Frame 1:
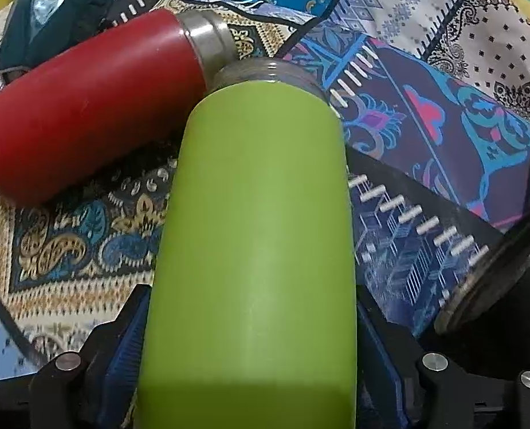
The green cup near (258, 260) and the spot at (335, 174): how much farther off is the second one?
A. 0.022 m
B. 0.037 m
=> A
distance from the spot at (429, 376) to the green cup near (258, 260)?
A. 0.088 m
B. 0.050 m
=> B
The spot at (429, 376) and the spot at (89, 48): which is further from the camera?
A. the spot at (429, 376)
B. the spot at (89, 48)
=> B
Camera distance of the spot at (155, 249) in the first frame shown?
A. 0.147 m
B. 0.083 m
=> A
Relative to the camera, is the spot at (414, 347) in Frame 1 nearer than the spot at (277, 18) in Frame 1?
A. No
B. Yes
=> B
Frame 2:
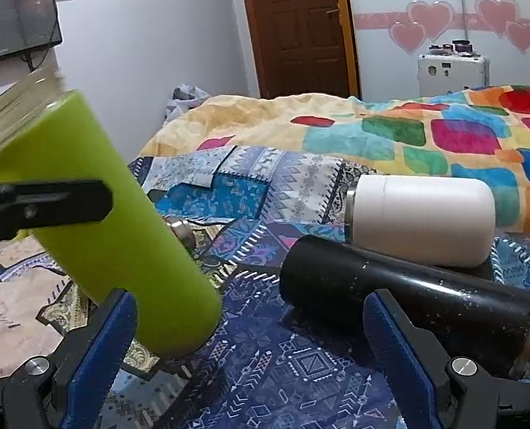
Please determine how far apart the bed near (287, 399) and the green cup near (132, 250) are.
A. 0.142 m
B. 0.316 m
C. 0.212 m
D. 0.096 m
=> A
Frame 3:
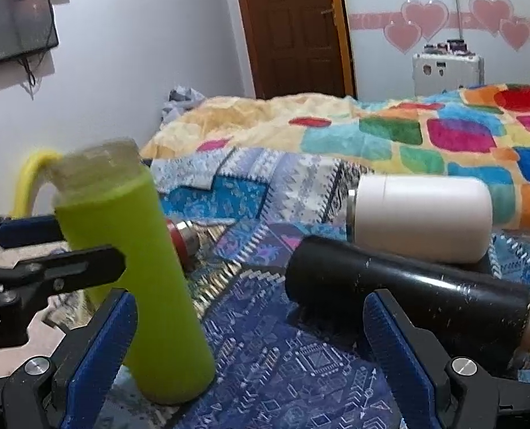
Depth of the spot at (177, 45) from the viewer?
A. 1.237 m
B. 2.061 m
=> B
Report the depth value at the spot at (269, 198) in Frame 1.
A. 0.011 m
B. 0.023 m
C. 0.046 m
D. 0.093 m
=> D
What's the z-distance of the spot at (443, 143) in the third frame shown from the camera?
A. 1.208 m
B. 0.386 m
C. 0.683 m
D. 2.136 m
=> C
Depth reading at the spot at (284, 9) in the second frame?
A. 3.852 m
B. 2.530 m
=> B
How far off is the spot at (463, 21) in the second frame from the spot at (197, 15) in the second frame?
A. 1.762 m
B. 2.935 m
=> A
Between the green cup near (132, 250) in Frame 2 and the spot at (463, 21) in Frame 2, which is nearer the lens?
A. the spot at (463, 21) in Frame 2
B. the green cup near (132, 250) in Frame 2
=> B
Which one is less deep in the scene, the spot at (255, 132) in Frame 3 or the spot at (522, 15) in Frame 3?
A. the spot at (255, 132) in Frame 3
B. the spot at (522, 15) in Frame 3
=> A
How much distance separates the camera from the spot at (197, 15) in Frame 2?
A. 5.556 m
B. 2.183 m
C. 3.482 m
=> B
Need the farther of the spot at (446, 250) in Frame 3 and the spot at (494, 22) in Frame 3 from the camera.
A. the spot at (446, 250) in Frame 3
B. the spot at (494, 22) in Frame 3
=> B
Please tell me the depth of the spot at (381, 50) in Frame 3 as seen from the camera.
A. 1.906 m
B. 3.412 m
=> A
